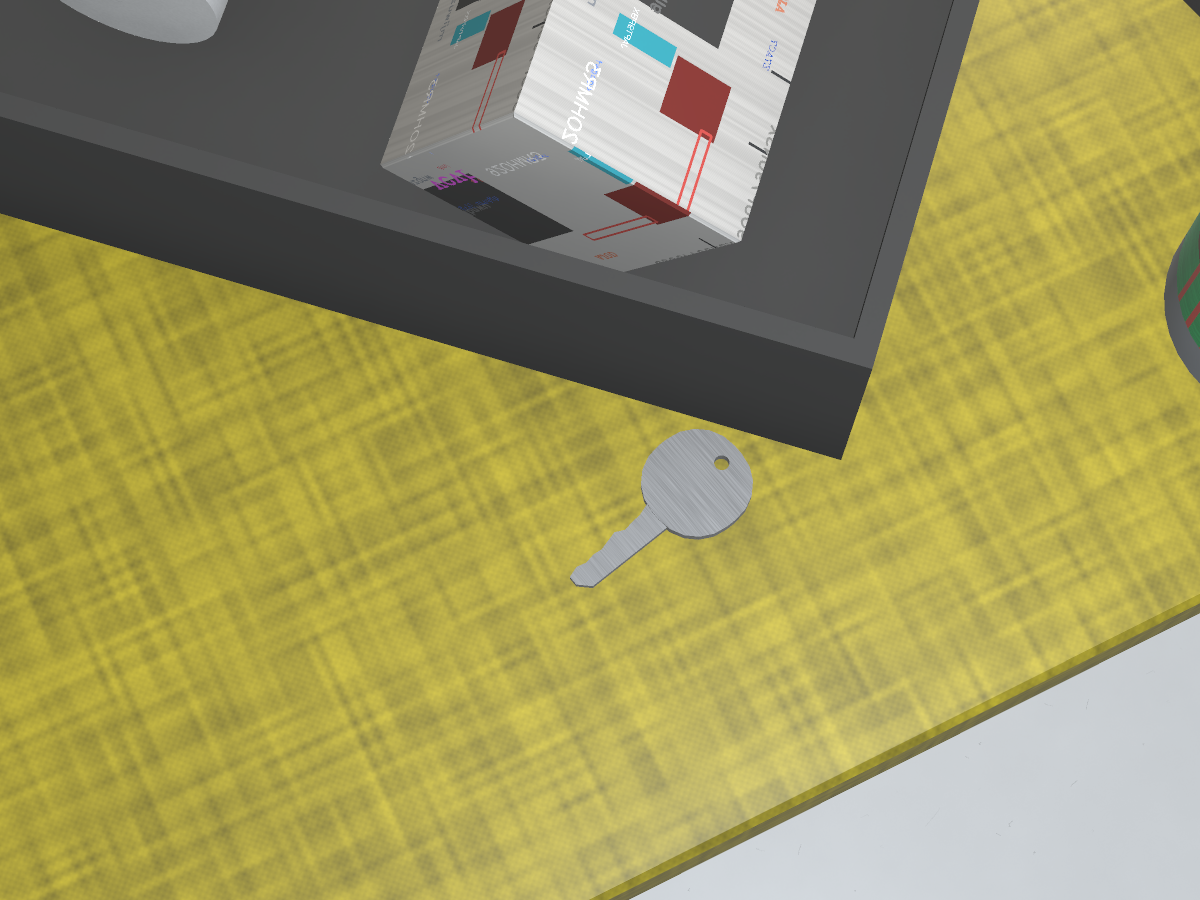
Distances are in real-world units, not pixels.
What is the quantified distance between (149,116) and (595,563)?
0.174 m

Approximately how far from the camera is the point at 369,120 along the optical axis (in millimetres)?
643

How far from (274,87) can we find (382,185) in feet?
0.137

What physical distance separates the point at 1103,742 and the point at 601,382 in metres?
0.753

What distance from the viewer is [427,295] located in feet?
1.951

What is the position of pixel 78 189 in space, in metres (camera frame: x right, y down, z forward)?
(-0.132, -0.066, 0.599)

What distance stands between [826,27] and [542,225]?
4.27 inches

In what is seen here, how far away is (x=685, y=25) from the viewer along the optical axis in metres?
0.570

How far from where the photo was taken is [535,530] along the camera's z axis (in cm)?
61.4

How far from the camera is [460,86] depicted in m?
0.575

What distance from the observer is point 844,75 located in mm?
647

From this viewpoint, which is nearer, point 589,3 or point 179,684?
point 589,3

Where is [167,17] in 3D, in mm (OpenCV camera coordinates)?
(-115, -115, 632)

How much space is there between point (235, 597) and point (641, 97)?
6.55 inches

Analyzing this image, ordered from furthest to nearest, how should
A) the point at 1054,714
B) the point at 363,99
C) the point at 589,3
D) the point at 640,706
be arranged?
the point at 1054,714, the point at 363,99, the point at 640,706, the point at 589,3

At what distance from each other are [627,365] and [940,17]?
0.462ft

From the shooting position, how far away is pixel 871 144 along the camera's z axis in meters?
0.641

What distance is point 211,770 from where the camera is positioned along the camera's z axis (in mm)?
596

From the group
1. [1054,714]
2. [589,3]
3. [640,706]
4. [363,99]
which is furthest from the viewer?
[1054,714]

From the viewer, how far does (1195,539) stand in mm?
613

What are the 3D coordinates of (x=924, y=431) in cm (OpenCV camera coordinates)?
(8.5, -0.5, 62.1)

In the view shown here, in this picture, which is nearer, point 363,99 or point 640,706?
point 640,706
